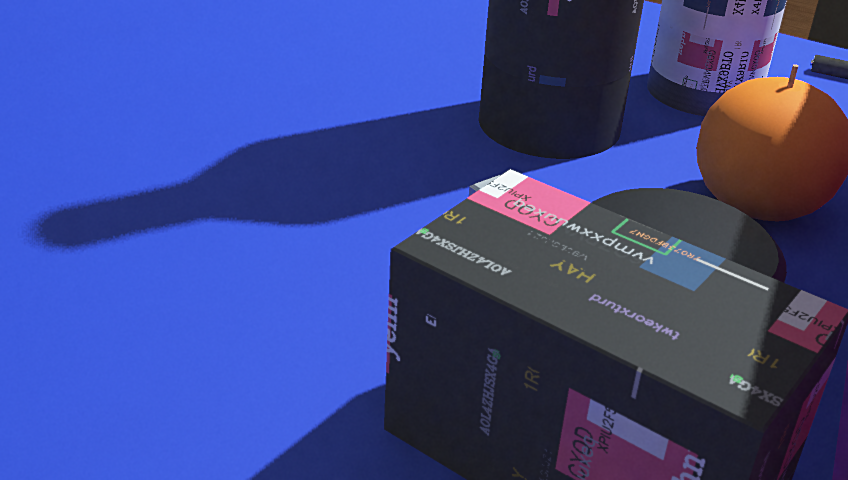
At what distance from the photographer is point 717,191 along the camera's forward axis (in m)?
0.47

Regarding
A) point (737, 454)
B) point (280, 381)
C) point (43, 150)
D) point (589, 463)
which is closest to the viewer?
point (737, 454)

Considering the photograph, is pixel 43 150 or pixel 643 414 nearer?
pixel 643 414

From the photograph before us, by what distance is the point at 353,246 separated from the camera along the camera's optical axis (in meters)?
0.45

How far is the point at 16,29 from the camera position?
24.38 inches

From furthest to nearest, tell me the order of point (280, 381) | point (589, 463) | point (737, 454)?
point (280, 381)
point (589, 463)
point (737, 454)

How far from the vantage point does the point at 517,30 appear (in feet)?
1.61

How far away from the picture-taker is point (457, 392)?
12.65 inches

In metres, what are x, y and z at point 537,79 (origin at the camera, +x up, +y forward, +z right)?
(0.078, 0.498, 0.055)

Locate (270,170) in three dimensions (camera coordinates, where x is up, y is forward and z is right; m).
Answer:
(0.034, 0.497, -0.074)

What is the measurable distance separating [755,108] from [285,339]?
0.740 ft

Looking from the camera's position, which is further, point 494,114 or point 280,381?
point 494,114

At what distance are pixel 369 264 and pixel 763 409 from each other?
0.21 metres

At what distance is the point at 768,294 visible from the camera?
30.1 cm

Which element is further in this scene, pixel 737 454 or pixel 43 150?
pixel 43 150

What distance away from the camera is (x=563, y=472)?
306 millimetres

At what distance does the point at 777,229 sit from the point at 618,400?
229 millimetres

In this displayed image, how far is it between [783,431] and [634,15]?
266 mm

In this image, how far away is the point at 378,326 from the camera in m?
0.40

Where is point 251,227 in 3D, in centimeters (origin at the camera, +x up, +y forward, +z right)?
(0.6, 45.5, -7.6)

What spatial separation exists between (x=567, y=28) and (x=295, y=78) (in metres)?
0.17

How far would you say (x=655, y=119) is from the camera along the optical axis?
561 mm

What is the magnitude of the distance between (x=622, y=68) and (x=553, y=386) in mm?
254
